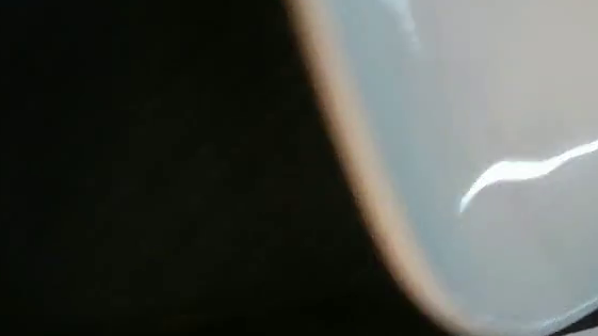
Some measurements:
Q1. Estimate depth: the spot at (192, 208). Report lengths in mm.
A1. Around 133 mm.

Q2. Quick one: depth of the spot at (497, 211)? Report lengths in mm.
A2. About 171 mm from the camera.

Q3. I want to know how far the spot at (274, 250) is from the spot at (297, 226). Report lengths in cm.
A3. Best guess: 0.5 cm.

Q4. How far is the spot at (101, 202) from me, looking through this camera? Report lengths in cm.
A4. About 12.5 cm from the camera.

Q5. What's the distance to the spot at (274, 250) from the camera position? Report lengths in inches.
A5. 5.7 in, roughly.

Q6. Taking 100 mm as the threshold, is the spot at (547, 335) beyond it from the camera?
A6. yep

